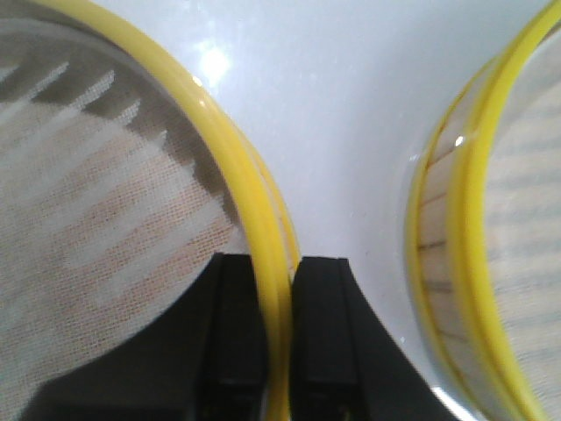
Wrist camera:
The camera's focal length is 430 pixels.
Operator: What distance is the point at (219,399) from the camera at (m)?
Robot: 0.075 m
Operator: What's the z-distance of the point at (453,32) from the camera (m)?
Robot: 0.236 m
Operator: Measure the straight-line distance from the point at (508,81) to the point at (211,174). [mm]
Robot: 115 mm
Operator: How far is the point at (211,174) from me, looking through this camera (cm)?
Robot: 16.5 cm
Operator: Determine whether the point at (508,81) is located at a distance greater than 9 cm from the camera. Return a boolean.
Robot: true
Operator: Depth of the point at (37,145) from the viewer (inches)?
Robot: 7.0 in
